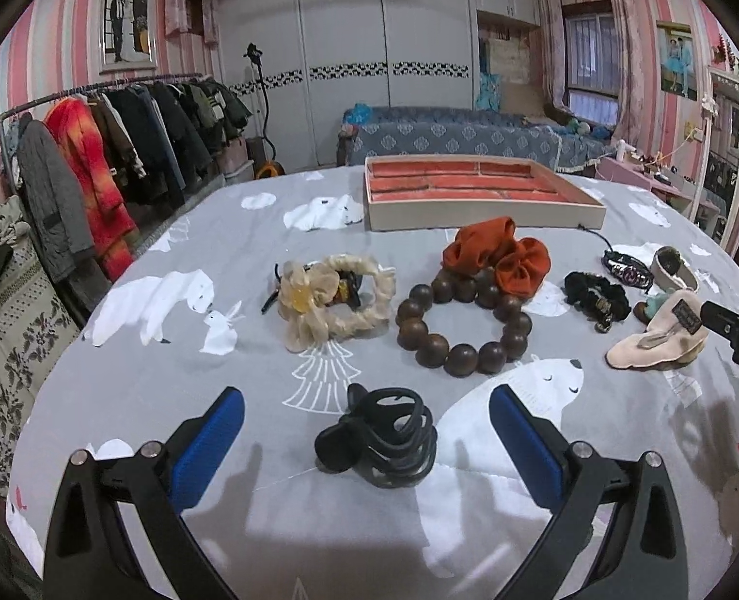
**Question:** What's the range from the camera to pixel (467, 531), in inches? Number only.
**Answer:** 4

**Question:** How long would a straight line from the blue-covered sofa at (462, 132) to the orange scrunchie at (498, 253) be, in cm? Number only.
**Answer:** 155

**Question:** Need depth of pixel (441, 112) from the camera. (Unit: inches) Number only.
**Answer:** 109

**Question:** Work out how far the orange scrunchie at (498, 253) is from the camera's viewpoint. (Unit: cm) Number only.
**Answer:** 21

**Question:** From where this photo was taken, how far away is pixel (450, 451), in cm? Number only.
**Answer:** 14

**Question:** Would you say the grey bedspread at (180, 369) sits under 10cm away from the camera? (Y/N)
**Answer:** N

